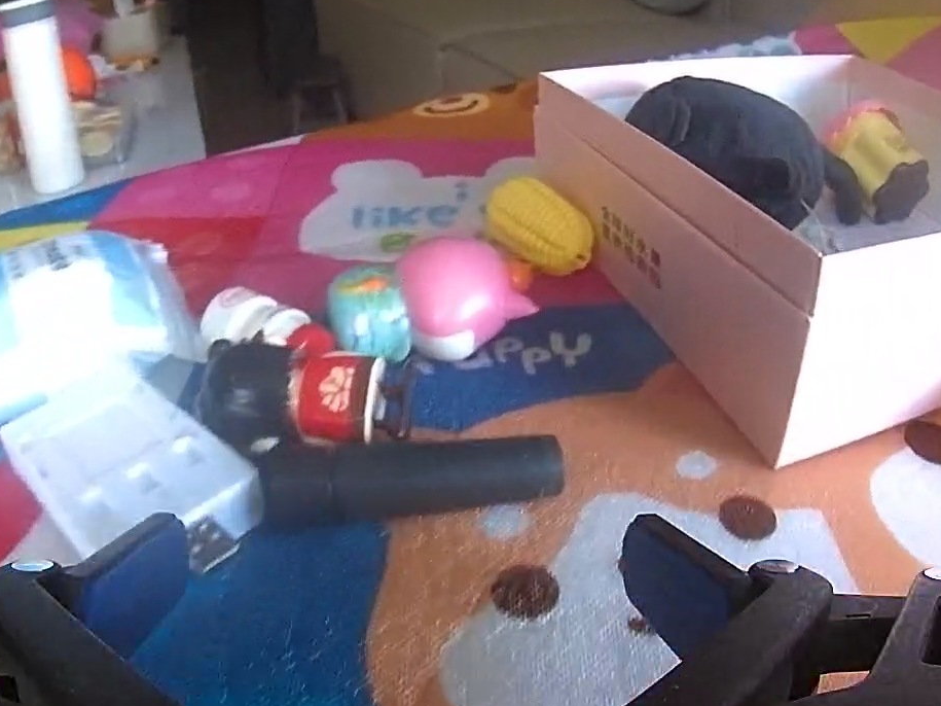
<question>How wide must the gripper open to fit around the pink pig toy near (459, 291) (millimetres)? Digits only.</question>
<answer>38</answer>
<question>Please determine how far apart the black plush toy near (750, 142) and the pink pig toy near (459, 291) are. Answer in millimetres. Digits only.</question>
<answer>138</answer>
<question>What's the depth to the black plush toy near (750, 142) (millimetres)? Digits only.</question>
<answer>276</answer>
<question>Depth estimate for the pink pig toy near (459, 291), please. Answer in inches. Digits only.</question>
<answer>9.7</answer>
